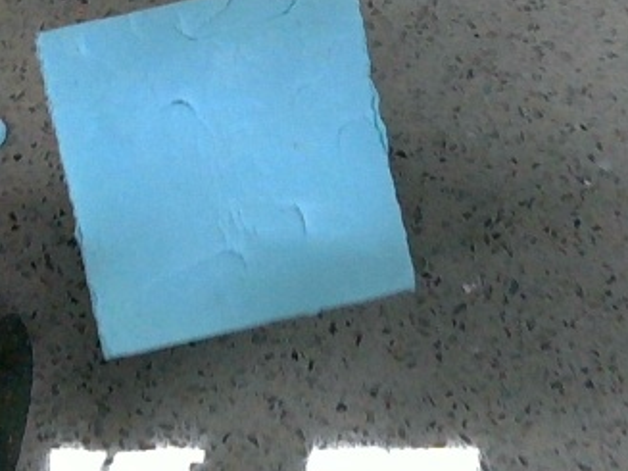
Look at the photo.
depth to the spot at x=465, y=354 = 0.197 m.
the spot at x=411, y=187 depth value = 0.199 m.
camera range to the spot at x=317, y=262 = 0.135 m.
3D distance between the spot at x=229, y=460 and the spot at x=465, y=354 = 0.064 m.
